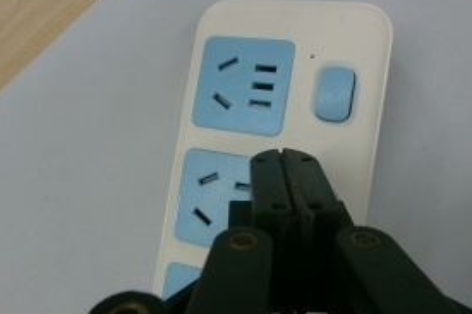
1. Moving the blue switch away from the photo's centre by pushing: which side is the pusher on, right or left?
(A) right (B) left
(B)
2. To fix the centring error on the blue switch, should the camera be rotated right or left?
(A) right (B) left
(A)
